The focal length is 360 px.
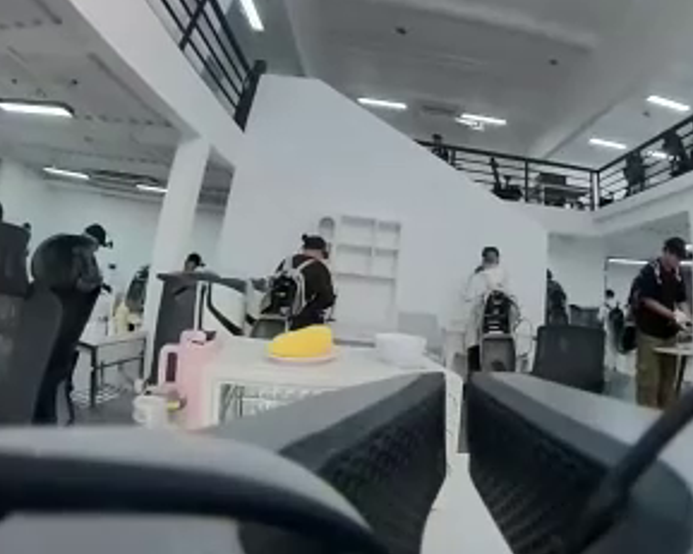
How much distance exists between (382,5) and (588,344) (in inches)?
212.81

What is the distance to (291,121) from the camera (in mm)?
4251

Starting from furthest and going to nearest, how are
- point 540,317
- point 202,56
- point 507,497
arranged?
point 540,317, point 202,56, point 507,497

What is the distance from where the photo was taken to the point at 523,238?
4.047 metres

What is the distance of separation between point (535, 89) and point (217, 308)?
5948 mm

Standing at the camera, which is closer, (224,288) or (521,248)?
(224,288)

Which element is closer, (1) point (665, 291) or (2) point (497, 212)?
(1) point (665, 291)

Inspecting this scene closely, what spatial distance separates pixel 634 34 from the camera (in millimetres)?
3277

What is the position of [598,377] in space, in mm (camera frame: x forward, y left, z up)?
(1922, -1507, -714)

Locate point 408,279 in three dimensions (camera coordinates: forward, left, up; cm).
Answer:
(403.0, -68.2, -3.8)

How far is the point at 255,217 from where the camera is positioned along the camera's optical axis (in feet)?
13.702

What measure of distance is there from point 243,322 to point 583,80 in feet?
19.927

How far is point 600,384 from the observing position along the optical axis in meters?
1.905

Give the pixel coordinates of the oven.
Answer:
[293,394]

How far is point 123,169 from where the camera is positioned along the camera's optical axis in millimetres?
4757

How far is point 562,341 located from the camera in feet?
6.993

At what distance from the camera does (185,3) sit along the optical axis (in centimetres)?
268.3

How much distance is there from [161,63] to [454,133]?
4.854m
